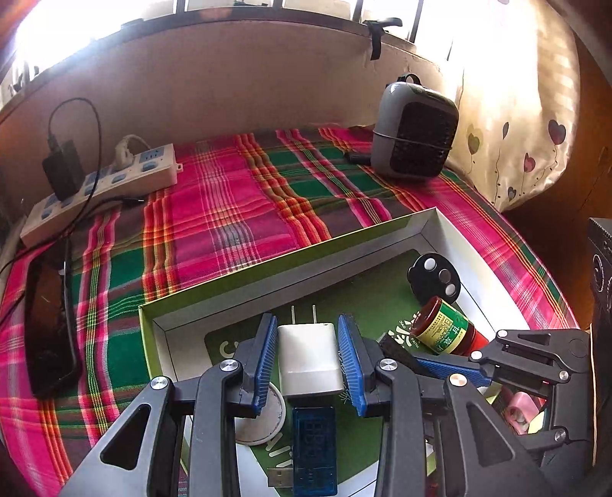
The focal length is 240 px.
| depth at the point at 407,148 | 24.4cm |
| camera range gap the point at 410,116 over the point at 422,335 | 8.5cm |
| depth reading for the point at 221,260 | 17.1cm |
| real distance the point at 171,368 to the point at 239,334 | 4.9cm |
| depth to the point at 171,368 | 11.3cm |
